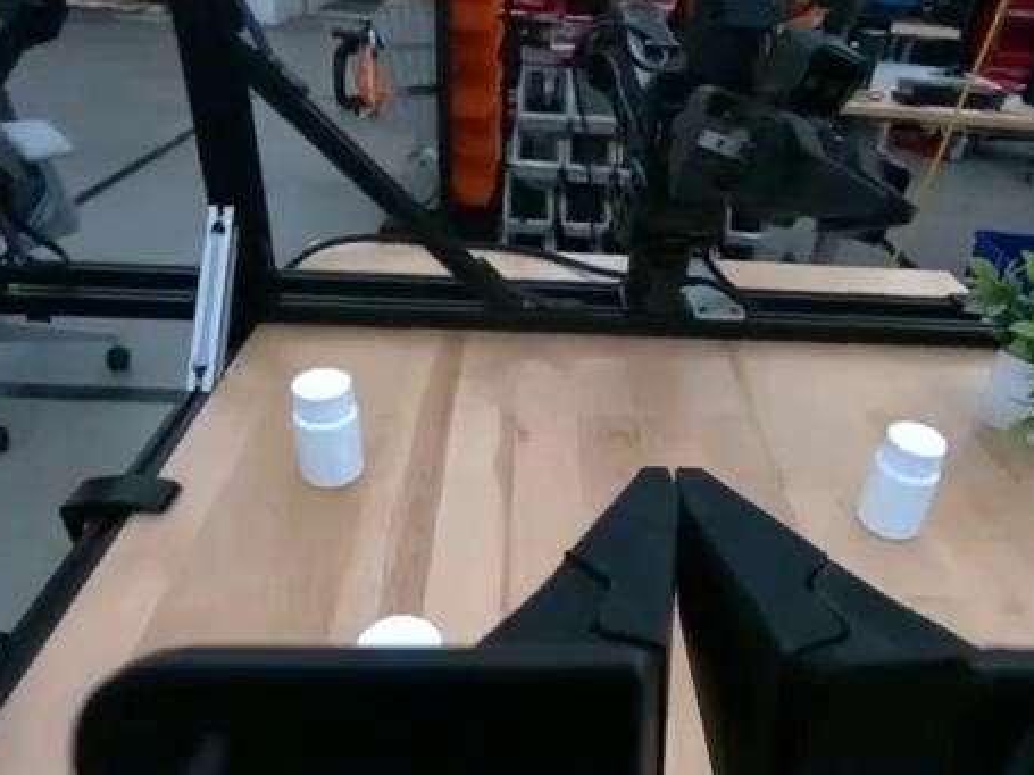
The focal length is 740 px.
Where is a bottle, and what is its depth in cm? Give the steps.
Location: (328, 414)
Opposite edges: (321, 368), (333, 488)
Apparent span = sqrt((333 - 321)**2 + (488 - 368)**2) = 121 px
Physical span ~ 7.8 cm
Distance = focal length * physical span / apparent span = 740 * 7.8 / 121 = 47.7 cm
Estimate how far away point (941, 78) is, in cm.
219.2
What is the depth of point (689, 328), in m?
0.683
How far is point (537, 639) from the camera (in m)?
0.058
